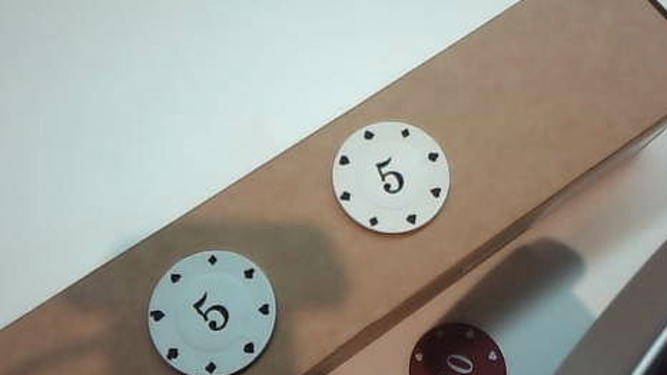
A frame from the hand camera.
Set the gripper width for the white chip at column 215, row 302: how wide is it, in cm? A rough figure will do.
Maybe 4 cm.
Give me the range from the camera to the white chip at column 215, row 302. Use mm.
199 mm from the camera.
